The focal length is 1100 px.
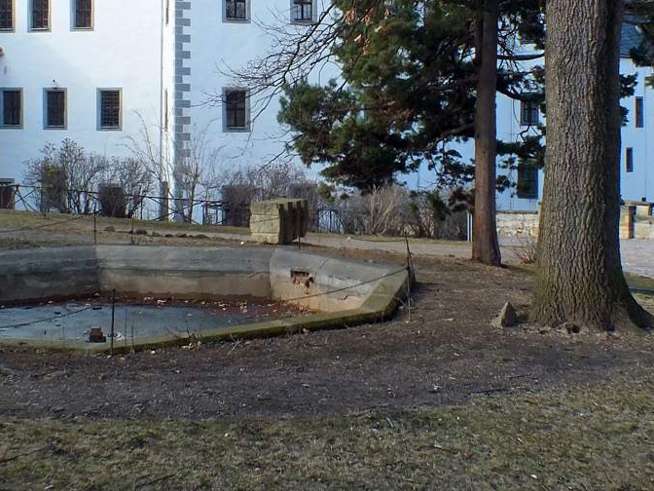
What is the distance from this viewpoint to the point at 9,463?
16.4ft

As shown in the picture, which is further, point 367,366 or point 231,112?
point 231,112

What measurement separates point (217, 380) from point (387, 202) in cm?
1952

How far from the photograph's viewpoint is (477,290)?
11.4 meters

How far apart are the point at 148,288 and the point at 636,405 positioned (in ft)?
23.7

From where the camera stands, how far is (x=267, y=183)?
103 feet

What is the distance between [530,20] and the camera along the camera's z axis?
15.7 m

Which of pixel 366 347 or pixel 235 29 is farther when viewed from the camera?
pixel 235 29

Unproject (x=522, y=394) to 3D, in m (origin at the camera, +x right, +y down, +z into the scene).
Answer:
(1.17, 0.88, 6.76)

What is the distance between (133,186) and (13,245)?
17968 millimetres

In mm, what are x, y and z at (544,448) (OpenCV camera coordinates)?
(1077, 989, 5598)

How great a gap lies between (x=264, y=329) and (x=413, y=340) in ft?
3.74

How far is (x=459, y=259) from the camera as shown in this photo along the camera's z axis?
15.8 metres

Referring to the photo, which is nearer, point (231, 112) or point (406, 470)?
point (406, 470)

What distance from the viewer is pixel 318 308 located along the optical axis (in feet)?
37.7

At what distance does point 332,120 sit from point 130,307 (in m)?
5.13

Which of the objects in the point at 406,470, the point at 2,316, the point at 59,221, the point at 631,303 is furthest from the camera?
the point at 59,221

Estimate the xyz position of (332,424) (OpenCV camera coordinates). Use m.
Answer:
(0.03, 0.91, 5.86)

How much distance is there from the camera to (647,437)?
5856 mm

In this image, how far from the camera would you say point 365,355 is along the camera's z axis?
7946 millimetres

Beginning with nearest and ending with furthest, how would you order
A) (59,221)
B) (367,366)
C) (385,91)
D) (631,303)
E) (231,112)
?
1. (367,366)
2. (631,303)
3. (385,91)
4. (59,221)
5. (231,112)

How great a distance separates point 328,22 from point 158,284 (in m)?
3.52

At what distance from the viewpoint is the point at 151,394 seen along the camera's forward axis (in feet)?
21.5
